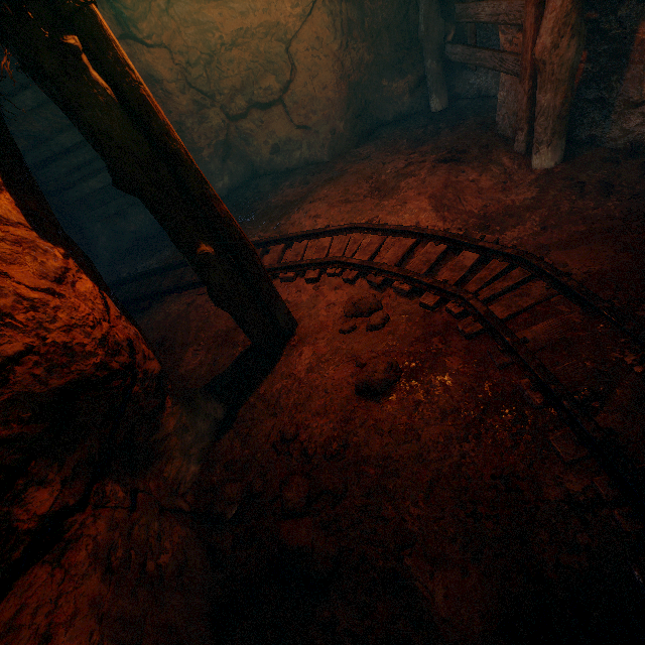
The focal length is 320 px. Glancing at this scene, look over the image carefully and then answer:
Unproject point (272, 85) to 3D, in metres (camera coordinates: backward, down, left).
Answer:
(-6.23, -4.59, 0.96)

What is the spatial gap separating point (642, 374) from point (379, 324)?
2.00 m

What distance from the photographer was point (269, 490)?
2664 millimetres

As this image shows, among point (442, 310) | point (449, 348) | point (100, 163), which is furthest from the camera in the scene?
point (100, 163)

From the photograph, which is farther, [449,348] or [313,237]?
[313,237]

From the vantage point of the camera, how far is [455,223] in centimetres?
410

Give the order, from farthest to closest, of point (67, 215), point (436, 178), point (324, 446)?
point (67, 215)
point (436, 178)
point (324, 446)

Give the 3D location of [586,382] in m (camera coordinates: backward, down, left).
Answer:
(-2.31, 0.43, -1.89)

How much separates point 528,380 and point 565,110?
330cm

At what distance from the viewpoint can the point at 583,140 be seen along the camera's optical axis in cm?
418

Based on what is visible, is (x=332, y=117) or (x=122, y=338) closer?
(x=122, y=338)

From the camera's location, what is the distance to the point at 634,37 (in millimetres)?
3377

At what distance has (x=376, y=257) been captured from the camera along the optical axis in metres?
4.23

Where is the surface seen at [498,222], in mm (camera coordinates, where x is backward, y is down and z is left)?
(-3932, -1222, -2144)

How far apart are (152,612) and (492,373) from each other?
282 cm

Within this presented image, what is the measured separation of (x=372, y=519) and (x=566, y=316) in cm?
223

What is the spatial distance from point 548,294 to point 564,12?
279 cm

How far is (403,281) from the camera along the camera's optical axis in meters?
3.57

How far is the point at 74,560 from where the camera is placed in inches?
63.8

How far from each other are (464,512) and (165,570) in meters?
2.00

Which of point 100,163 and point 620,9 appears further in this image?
point 100,163

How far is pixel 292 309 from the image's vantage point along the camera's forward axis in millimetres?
4055

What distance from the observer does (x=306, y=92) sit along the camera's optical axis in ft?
20.5
